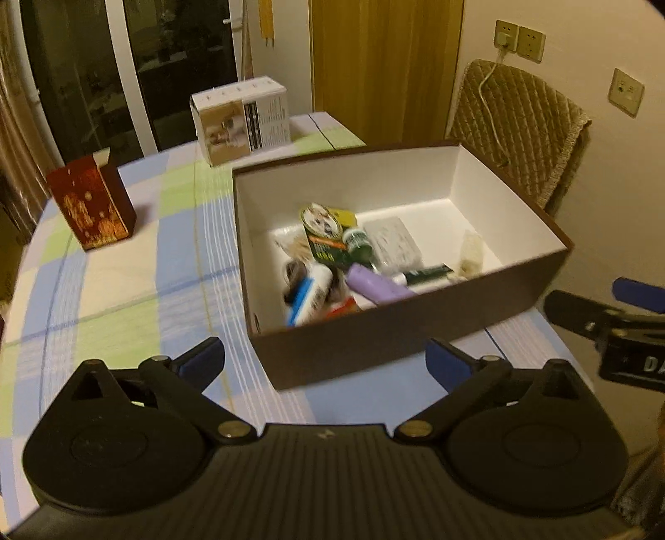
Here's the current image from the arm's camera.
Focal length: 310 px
For this image, determine the depth of the point at (x=177, y=44). 1218 millimeters
What's farther from the viewpoint: the point at (x=319, y=398) or the point at (x=232, y=258)? The point at (x=232, y=258)
Which is closest to the camera between the point at (x=403, y=187) and the point at (x=236, y=192)? The point at (x=236, y=192)
